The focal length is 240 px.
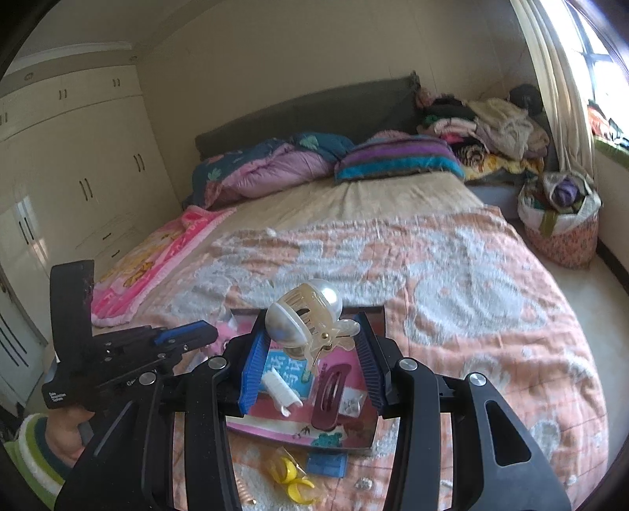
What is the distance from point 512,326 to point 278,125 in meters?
2.136

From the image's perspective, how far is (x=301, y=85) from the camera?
1.786m

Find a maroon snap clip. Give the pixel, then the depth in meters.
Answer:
(330, 393), 0.264 meters

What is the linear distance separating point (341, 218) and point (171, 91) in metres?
2.718

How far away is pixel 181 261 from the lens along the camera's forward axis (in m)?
0.867

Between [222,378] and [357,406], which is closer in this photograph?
[222,378]

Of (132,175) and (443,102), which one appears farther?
(132,175)

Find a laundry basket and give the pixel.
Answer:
(558, 224)

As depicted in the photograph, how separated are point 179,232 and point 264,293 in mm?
959

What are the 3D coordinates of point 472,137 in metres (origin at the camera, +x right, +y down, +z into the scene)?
(0.979, -0.738, 1.100)

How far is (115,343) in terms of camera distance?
156 mm

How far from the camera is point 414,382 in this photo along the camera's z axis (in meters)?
0.062

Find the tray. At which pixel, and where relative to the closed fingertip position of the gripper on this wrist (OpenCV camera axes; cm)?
(377,315), offset (10.3, 5.5, 23.9)

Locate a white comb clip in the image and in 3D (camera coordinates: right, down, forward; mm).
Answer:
(279, 389), at (-42, 168, 273)

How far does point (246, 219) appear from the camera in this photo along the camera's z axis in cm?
107.7

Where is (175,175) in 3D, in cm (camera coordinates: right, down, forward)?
(-168.9, -101.0, 250.7)

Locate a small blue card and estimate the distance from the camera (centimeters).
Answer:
(326, 464), 18.7 centimeters

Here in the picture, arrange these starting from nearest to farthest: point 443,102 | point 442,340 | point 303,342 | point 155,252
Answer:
point 303,342, point 442,340, point 155,252, point 443,102

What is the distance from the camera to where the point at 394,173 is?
1.037 metres

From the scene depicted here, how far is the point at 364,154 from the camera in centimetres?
108.6

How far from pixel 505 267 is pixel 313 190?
99.1cm

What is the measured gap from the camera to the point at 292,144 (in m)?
1.315
